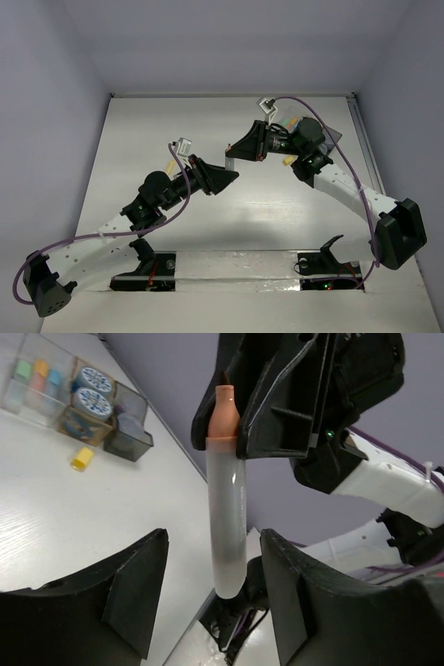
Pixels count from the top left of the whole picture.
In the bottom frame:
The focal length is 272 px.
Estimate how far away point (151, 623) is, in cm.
11.8
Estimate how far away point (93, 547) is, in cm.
41.5
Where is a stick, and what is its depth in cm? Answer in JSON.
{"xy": [227, 521], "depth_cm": 12.5}
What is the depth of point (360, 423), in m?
0.608
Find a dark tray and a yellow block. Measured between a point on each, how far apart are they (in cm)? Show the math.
Dark tray: pixel (128, 433), depth ≈ 52.3 cm
Yellow block: pixel (82, 458), depth ≈ 46.6 cm
Gap across the image ≈ 8.3 cm
Depth gap = 52.3 − 46.6 = 5.7 cm
Distance = √(gap across the image² + depth gap²) = √(8.3² + 5.7²) = 10.1 cm
